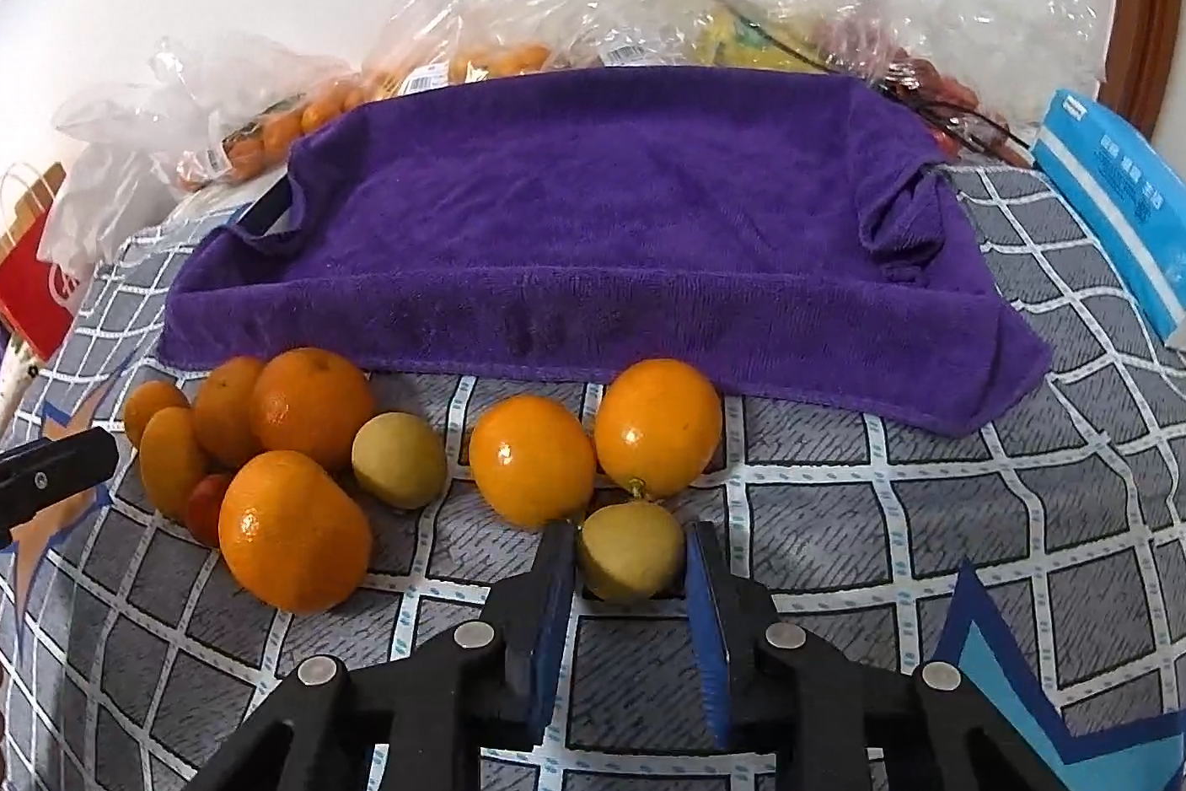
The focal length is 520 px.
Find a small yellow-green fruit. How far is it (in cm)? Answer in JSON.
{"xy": [630, 558], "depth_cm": 11.1}
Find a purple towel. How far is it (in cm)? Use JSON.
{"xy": [619, 227], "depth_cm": 20.7}
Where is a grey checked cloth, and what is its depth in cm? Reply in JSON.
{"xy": [998, 506], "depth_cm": 11.2}
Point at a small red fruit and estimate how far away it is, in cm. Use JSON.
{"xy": [208, 497], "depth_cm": 12.3}
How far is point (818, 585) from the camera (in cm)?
11.5
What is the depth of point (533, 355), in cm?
15.5
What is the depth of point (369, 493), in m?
0.13
